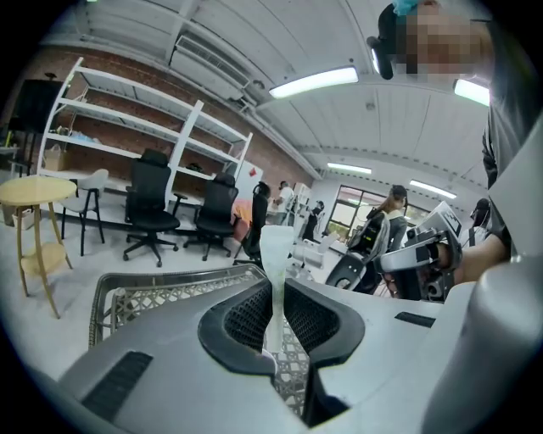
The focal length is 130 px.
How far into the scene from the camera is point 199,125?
5.732 feet

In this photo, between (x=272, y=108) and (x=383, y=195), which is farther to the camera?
(x=383, y=195)

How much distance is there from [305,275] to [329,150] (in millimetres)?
2998

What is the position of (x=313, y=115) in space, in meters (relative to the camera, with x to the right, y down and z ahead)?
(0.739, -1.983, 2.030)

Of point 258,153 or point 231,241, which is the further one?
point 258,153

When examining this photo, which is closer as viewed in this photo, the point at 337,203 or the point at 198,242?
the point at 198,242

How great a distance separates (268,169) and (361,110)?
236.1 cm

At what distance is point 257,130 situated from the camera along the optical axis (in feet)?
8.54

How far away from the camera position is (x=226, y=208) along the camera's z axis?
1.86 m

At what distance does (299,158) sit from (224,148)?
2.22 meters

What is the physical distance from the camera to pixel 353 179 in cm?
416.3

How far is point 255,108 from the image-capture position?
2013 mm

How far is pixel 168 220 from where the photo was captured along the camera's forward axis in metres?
1.12

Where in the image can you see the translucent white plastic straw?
[276, 253]

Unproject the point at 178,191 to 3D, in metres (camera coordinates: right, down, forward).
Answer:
(-1.679, -0.483, 1.918)

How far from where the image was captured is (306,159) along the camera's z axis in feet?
14.00

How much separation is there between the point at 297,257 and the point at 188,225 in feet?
5.57

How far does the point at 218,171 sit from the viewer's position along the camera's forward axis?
2332mm
